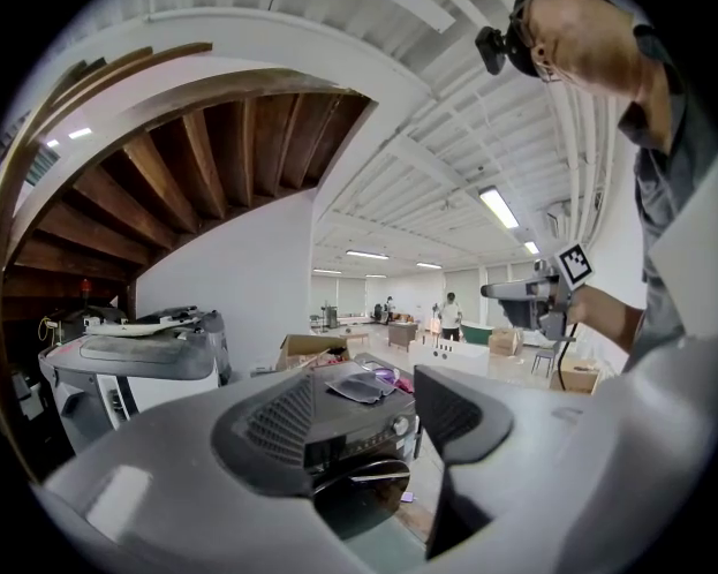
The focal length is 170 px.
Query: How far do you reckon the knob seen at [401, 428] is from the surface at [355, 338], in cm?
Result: ~432.5 cm.
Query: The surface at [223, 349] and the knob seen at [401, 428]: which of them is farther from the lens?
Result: The surface at [223, 349].
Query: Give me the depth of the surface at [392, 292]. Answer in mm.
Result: ~6133 mm.
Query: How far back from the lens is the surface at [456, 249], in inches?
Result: ~157.2 in.
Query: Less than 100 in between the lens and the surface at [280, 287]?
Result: Yes.
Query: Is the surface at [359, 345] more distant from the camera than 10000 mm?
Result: No.
